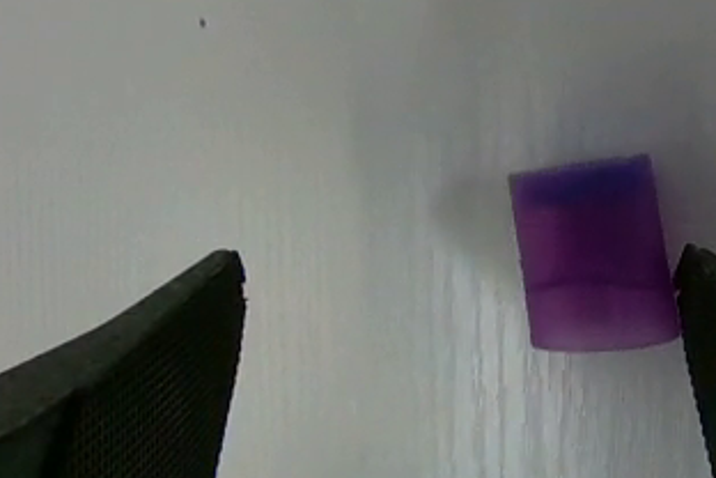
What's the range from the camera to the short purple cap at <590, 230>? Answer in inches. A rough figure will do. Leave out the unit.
6
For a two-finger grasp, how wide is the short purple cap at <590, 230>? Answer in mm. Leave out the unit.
24
